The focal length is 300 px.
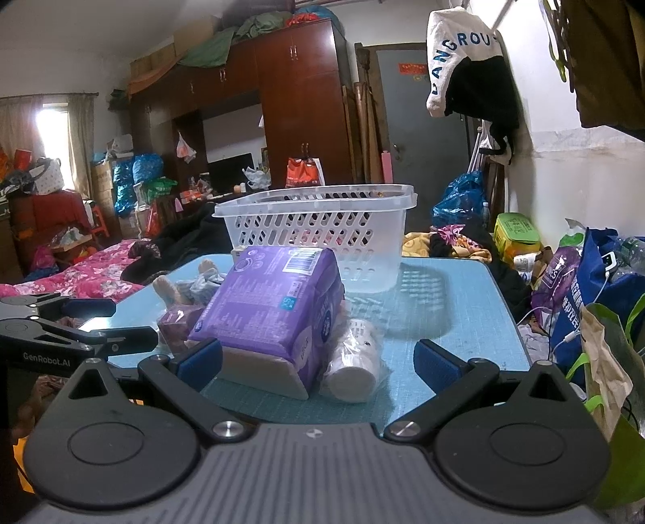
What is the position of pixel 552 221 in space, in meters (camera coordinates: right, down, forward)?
(0.862, -0.183, 0.859)

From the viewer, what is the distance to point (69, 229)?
2148 millimetres

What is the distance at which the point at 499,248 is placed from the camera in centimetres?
110.1

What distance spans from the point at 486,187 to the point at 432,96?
0.722 meters

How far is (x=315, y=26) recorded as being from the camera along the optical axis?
199.9 centimetres

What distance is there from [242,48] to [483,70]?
228.0 centimetres

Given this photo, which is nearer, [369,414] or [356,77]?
[369,414]

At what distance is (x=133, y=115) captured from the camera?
285.4 centimetres

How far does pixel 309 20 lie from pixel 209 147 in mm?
1876

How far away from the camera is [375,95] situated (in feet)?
8.109

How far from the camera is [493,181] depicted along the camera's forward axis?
56.85 inches

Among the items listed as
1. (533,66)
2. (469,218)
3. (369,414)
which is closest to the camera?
(369,414)

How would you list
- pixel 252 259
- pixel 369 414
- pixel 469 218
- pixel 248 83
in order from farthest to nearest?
1. pixel 248 83
2. pixel 469 218
3. pixel 252 259
4. pixel 369 414

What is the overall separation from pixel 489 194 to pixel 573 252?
0.970 meters

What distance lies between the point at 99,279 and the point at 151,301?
3.658 ft

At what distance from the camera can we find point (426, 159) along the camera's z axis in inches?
96.81

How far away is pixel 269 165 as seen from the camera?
8.591ft

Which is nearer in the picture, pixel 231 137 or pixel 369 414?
pixel 369 414

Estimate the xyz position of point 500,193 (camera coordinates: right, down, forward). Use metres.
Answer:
(1.006, -0.427, 1.420)

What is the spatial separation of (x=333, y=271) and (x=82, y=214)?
3.370 meters

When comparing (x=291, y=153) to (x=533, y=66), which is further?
(x=291, y=153)

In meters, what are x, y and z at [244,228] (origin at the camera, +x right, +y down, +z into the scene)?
(-0.101, -0.056, 0.392)

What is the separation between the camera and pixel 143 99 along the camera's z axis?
2729 mm
